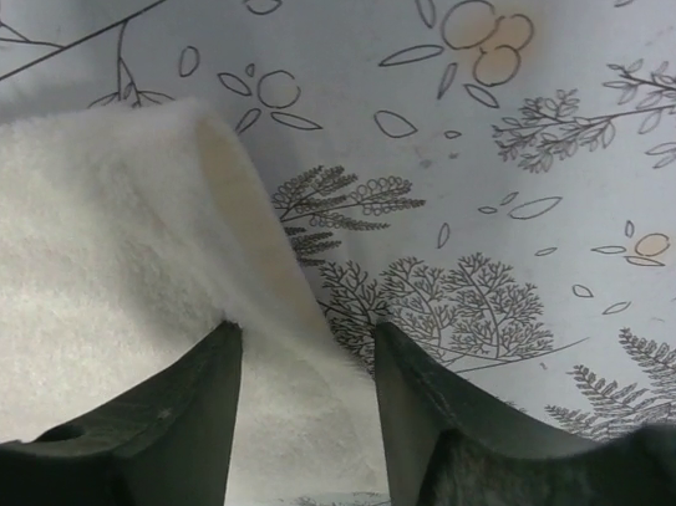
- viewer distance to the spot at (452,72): 10 cm
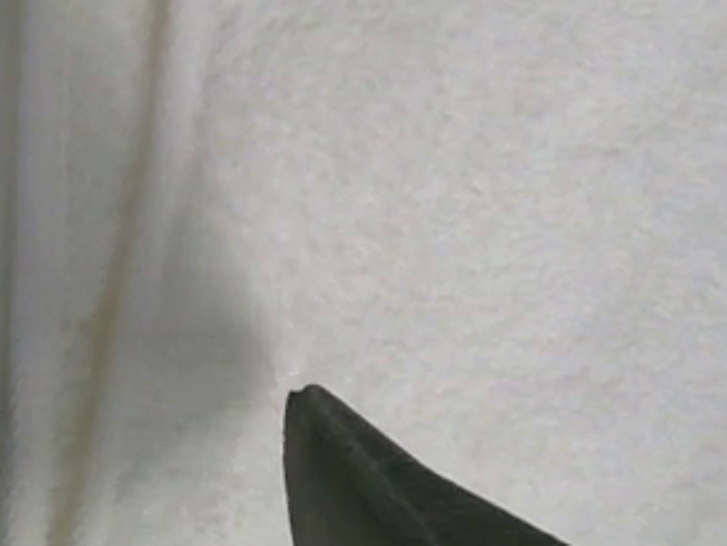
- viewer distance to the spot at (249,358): 17 cm
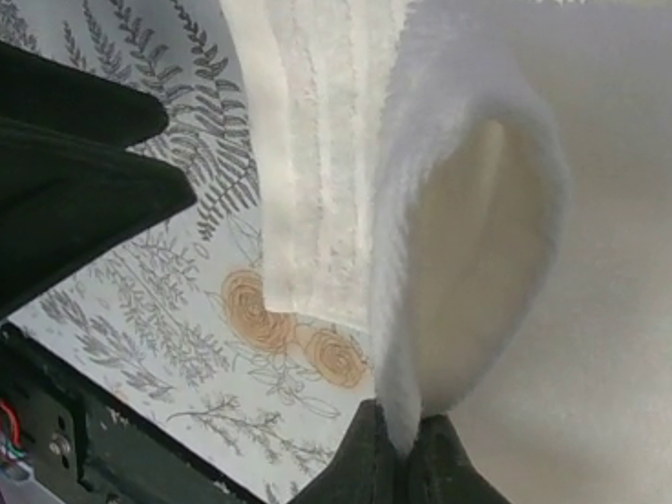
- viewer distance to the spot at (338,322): 31 cm
